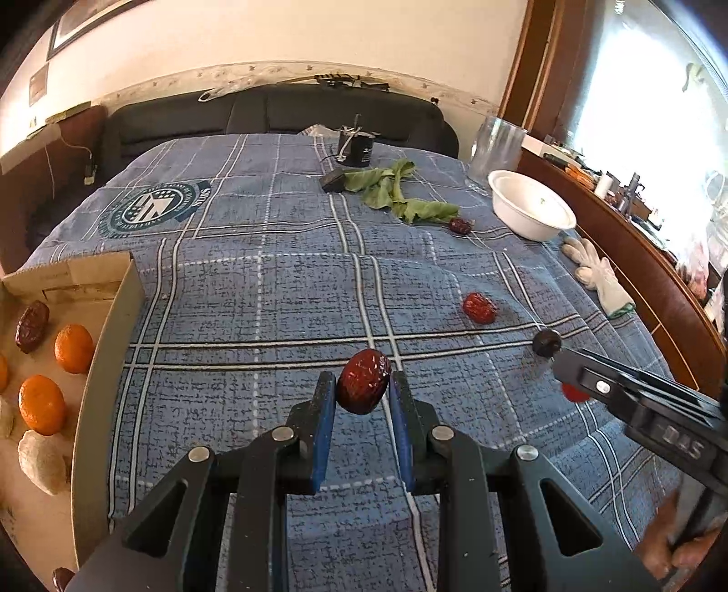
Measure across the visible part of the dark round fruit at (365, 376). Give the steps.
Actual size: about 2.9 cm
Endpoints: (348, 410), (378, 351)
Apparent size = sqrt((378 - 348)^2 + (410 - 351)^2) = 66 px
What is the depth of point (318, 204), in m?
0.295
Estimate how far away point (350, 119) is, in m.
1.022
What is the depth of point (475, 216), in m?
0.350
